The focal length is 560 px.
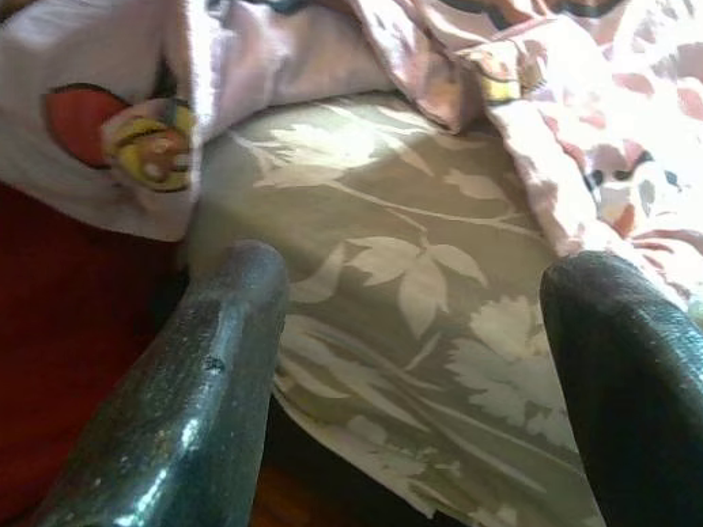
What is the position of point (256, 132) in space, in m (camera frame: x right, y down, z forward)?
(-0.068, -0.094, 0.392)

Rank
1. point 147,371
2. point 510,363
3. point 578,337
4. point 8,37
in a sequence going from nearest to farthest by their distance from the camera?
point 147,371, point 578,337, point 510,363, point 8,37

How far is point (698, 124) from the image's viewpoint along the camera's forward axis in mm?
386

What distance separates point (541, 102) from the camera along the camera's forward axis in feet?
1.168

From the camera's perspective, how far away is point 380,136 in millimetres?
386

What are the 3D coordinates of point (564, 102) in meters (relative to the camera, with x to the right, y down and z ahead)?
(0.144, -0.109, 0.359)

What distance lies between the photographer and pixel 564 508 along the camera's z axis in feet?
1.122

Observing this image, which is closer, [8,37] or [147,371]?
[147,371]

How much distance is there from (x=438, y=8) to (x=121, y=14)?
23.0cm

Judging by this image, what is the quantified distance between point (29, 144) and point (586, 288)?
41.6 centimetres

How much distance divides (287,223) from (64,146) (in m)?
0.172

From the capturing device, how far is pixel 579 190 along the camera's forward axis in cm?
32.4

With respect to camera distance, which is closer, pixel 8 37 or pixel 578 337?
pixel 578 337

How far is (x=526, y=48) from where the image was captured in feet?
1.185

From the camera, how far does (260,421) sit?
0.083 m

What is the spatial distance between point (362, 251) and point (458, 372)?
3.79 inches

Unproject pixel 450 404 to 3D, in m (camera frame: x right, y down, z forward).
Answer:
(0.064, 0.090, 0.353)

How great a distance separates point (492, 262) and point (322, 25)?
217mm

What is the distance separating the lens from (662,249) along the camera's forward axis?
0.976 ft

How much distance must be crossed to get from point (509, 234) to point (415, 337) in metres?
0.086

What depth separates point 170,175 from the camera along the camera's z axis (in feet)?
1.183

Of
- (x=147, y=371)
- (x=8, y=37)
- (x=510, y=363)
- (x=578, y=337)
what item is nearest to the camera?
(x=147, y=371)

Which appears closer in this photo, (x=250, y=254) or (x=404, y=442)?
(x=250, y=254)
